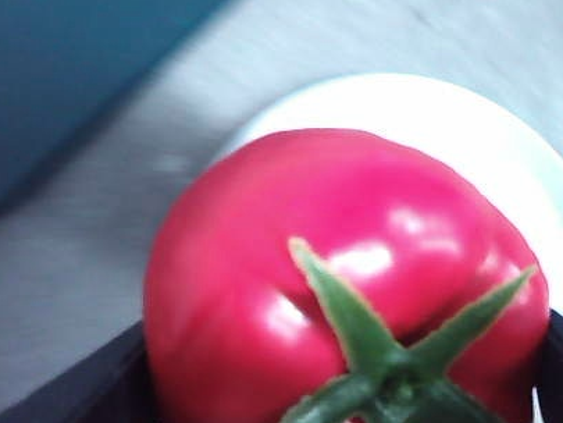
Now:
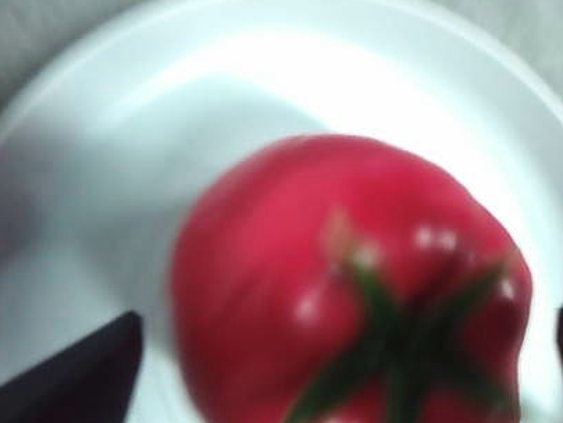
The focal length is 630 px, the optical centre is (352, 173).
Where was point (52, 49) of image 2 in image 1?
[259, 112]
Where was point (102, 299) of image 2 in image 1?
hidden
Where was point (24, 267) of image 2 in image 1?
hidden
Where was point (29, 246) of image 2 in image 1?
hidden
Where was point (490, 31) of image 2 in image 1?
[520, 117]
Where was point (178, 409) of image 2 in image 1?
hidden
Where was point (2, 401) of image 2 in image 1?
on the gripper
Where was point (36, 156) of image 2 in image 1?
hidden
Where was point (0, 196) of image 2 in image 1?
hidden
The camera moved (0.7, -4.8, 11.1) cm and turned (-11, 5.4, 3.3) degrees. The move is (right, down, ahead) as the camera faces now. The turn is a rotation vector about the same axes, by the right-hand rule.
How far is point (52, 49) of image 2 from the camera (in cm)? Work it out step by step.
In image 1: (259, 112)
Lens distortion: small
With the camera's turn undone = (259, 112) rotated by (11, -5.4, -3.3) degrees = (185, -9)
Shift in x = 185 - 52 = 133 px
Pixels from centre = 185 - 352 = -167 px
Depth = (focal length × move right - pixels from centre × move ahead) / shift = (630 × 0.7 - (-167) × 11.1) / 133 = (441 - (-1853.7)) / 133 = 2294.7 / 133 = 17.3 cm
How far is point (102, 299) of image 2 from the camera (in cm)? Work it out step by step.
In image 1: hidden, so can't triangulate
Depth by eye ≈ 16.4 cm
